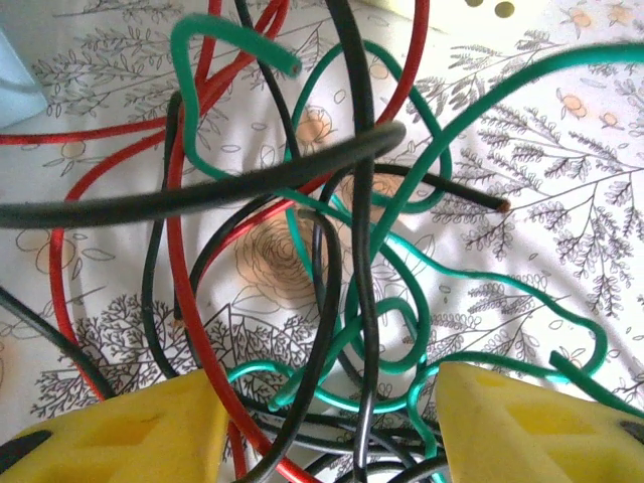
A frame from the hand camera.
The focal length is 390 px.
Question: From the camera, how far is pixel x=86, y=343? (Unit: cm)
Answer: 12.0cm.

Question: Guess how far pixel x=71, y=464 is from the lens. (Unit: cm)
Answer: 5.9cm.

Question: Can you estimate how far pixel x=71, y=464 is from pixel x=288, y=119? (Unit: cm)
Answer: 13.2cm.

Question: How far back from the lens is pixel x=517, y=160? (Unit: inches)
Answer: 6.8in.

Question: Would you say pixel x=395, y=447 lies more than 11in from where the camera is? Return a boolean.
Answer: False

